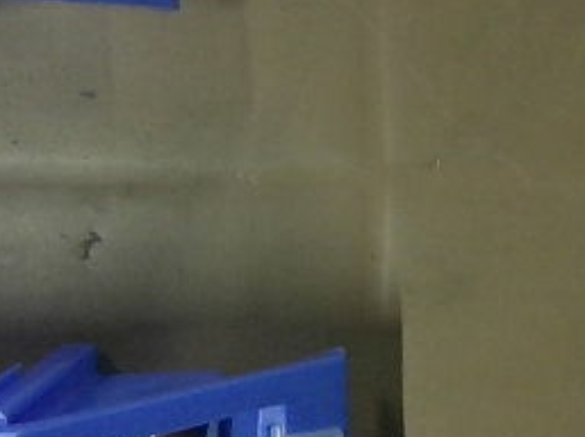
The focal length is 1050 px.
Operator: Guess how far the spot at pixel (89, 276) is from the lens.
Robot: approximately 441 mm
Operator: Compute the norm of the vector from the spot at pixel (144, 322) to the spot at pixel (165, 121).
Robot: approximately 83 mm
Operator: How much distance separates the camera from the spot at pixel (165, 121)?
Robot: approximately 432 mm
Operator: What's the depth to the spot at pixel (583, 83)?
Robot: approximately 421 mm
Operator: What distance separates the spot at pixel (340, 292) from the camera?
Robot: approximately 437 mm
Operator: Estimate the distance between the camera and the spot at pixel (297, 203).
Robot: approximately 433 mm
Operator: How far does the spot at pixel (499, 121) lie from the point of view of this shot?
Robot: approximately 424 mm
